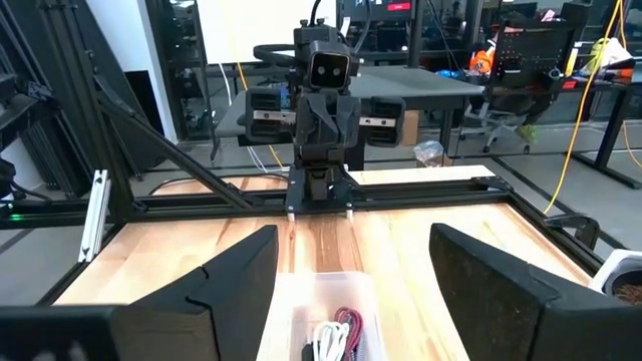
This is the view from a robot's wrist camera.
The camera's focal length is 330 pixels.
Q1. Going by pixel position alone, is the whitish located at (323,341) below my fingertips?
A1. Yes.

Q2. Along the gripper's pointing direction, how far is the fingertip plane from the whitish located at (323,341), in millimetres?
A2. 132 mm.

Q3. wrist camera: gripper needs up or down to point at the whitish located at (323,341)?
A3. Down.

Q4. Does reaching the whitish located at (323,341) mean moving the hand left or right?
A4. Left.

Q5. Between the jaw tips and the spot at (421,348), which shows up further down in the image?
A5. The spot at (421,348).

